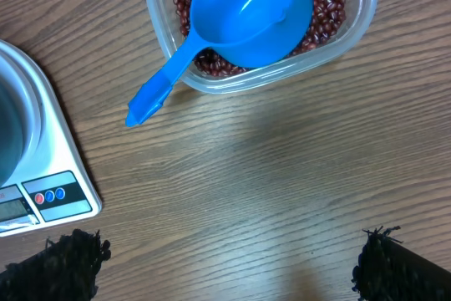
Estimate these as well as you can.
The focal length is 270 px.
Gripper fingertips — closer to the scale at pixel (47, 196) or the display at pixel (7, 210)?

scale

For the fingers to point straight at the bowl at pixel (249, 79), how much horizontal and vertical travel is needed, in cm?

1.2 right / 3.4 up

What's the forward offset of the bowl at pixel (249, 79) from the fingertips along the tool axis, in cm? Digits only.

14.0

